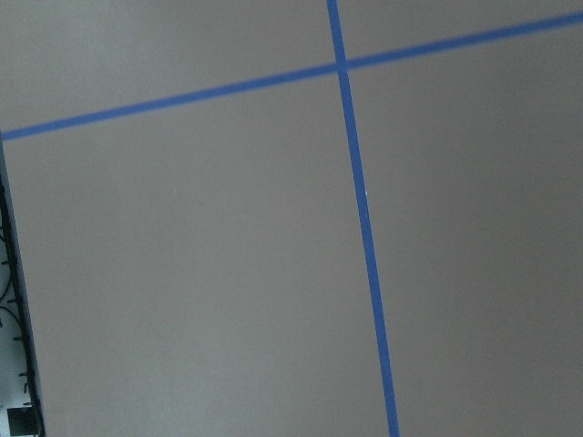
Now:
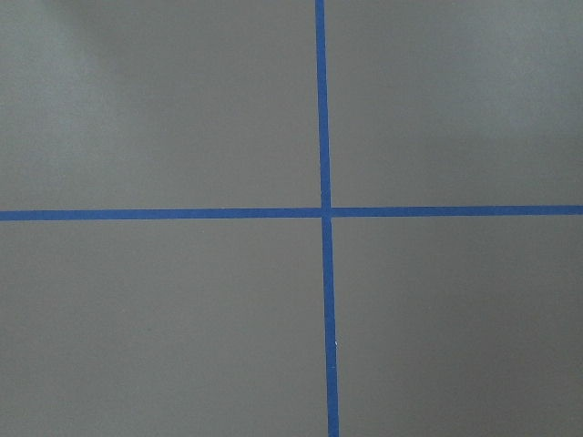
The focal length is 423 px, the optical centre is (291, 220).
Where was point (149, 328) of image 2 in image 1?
[200, 200]
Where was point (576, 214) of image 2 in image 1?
out of view
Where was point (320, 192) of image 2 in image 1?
[333, 46]
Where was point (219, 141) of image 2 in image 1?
[226, 14]
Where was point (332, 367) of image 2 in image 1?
[366, 210]
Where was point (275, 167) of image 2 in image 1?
[285, 28]
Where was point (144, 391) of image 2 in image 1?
[206, 252]
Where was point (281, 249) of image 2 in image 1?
[304, 111]
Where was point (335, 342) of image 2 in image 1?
[366, 188]
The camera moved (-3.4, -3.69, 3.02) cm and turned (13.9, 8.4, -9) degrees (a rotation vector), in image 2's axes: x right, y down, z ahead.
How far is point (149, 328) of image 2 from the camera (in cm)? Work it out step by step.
In image 1: (200, 200)
Lens distortion: small
Without the rotation = (200, 200) rotated by (-13.9, -8.4, 9) degrees = (127, 285)
Parallax in y = 285 - 328 = -43 px
Pixels from centre = 285 - 220 = 65 px
Depth = (focal length * move down - pixels from centre * move ahead) / parallax = (423 * (-3.69) - 65 * 3.02) / (-43) = (-1560.87 - 196.3) / (-43) = -1757.17 / (-43) = 40.9 cm
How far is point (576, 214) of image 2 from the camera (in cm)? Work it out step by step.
In image 1: out of view, so can't triangulate
Depth by eye: about 43.4 cm
